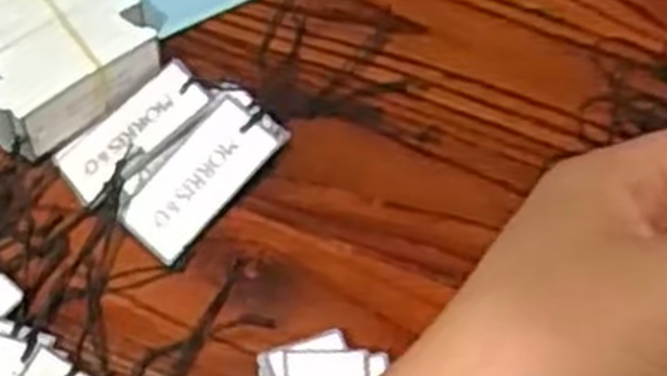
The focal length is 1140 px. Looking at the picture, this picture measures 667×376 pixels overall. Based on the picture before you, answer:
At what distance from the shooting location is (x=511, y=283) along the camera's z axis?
0.895ft

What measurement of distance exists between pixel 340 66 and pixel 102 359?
14.6 centimetres

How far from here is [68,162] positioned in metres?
0.39

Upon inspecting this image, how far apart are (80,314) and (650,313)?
0.598 ft

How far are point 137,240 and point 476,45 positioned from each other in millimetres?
155

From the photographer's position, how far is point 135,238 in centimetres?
38.0

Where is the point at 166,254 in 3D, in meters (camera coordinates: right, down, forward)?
(-0.056, 0.022, 0.378)

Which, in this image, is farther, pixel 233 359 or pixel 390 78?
pixel 390 78

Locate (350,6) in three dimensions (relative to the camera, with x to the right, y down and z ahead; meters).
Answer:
(0.006, -0.071, 0.451)

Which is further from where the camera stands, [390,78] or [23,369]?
[390,78]

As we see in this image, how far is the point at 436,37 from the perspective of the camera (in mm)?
445

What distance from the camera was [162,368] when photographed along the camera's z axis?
359 mm

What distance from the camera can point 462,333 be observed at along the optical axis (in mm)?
270

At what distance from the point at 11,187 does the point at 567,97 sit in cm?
20.7

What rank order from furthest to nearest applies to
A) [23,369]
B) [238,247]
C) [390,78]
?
[390,78] > [238,247] > [23,369]

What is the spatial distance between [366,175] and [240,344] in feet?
0.26

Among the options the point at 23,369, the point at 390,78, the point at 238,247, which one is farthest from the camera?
the point at 390,78

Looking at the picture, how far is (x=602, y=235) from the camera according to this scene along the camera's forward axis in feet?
0.90

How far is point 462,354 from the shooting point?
0.877 feet

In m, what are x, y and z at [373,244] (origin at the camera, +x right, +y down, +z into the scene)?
(0.013, 0.019, 0.392)

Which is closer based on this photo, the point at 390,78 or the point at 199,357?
the point at 199,357

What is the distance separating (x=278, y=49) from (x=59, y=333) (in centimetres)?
14.1

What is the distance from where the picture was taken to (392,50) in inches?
17.28
